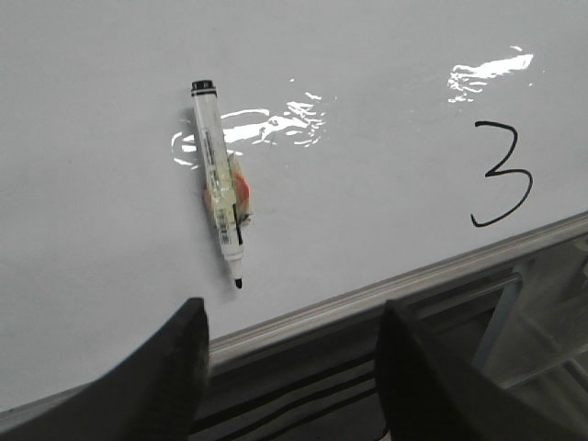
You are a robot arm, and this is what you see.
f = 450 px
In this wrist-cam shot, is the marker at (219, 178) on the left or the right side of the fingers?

left

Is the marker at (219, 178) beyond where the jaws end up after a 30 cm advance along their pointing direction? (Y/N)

N

